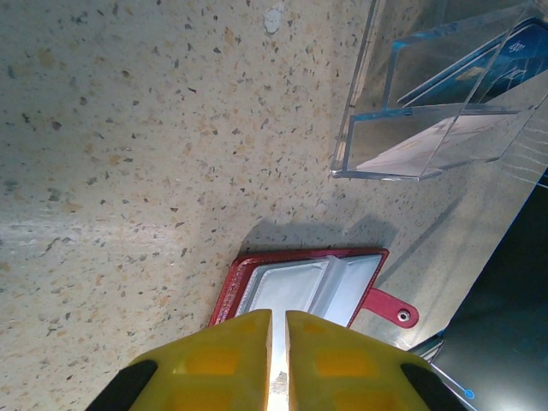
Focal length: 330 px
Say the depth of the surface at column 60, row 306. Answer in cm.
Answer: 11.4 cm
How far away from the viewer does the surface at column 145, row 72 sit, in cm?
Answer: 9.7 cm
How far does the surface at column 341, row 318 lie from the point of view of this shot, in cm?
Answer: 25.8 cm
